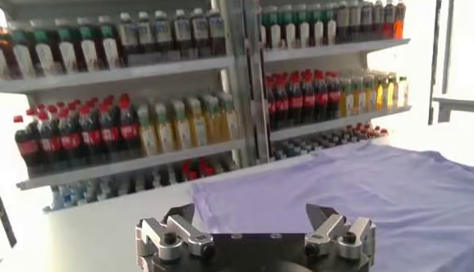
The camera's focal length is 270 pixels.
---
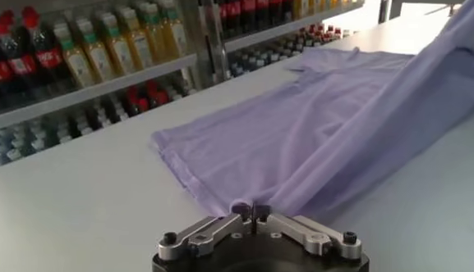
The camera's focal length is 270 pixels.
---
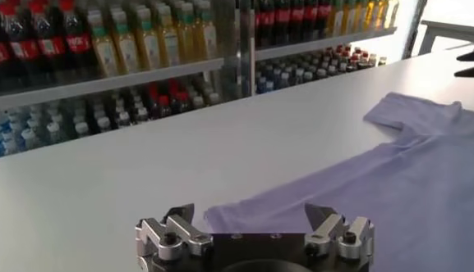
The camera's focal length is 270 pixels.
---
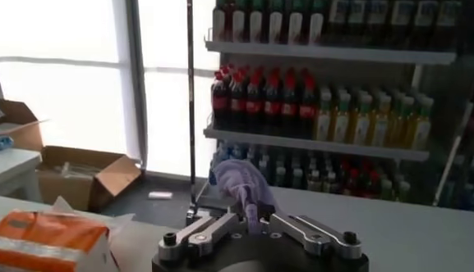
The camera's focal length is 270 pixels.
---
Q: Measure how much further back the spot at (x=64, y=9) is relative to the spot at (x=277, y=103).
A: 73.5 centimeters
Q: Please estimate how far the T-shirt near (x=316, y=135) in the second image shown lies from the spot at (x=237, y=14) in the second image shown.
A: 88.0 centimeters
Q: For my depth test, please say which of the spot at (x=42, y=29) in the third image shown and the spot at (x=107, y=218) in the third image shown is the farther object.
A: the spot at (x=42, y=29) in the third image shown
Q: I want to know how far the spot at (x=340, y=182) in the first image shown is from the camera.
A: 48.1 centimeters
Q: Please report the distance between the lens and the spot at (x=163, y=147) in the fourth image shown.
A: 202.2 centimeters
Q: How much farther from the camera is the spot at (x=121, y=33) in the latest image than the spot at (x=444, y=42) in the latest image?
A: 81.8 centimeters
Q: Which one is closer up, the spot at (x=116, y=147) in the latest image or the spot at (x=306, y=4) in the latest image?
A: the spot at (x=306, y=4) in the latest image
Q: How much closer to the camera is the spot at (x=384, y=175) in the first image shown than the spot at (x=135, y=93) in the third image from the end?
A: 63.2 centimeters
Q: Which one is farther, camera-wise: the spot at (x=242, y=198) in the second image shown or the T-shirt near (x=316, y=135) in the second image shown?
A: the T-shirt near (x=316, y=135) in the second image shown
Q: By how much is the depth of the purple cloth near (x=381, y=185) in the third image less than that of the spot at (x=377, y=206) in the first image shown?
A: 5.3 centimeters
